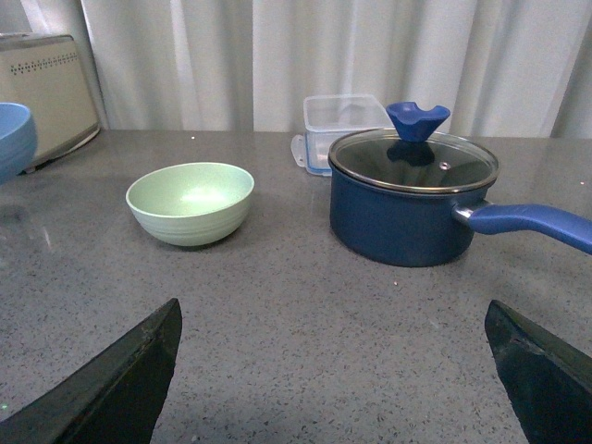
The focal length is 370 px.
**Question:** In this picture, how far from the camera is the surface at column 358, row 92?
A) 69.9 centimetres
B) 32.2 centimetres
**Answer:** A

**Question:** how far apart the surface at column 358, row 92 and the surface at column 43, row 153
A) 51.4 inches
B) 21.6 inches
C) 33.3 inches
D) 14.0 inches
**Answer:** B

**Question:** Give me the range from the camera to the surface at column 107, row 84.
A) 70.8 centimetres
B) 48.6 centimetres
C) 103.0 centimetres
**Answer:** A

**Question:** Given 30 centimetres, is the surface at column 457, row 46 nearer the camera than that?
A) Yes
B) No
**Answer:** B

